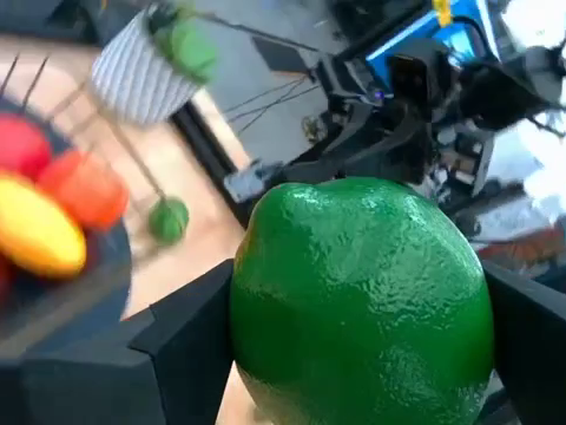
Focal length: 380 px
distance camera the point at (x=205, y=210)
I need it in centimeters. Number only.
67.4

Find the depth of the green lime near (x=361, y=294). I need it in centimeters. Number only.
7.1

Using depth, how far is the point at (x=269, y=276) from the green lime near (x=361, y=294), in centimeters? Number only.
1.9

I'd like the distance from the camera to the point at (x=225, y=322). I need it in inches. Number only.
3.6

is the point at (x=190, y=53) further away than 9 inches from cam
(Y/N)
Y.

